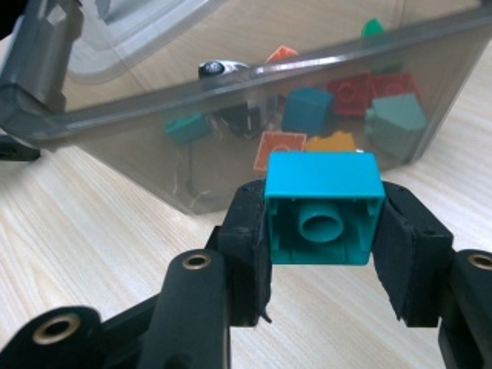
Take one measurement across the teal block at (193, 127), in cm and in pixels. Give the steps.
Real size ≈ 1.9 cm
Opposite edges: (169, 135), (207, 123)
Apparent size = √((207 - 169)² + (135 - 123)²) = 40 px
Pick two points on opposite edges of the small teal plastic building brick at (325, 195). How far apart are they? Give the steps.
Real size ≈ 3.4 cm
Opposite edges: (325, 152), (325, 263)
Apparent size = 263 - 152 = 111 px
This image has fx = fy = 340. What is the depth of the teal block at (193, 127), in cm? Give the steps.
Distance = focal length · real size / apparent size = 340 · 1.9 / 40 = 16.1 cm
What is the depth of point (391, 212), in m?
0.084
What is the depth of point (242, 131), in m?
0.161
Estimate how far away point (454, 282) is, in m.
0.068
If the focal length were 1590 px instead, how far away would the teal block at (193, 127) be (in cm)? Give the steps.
Distance = focal length · real size / apparent size = 1590 · 1.9 / 40 = 75.5 cm
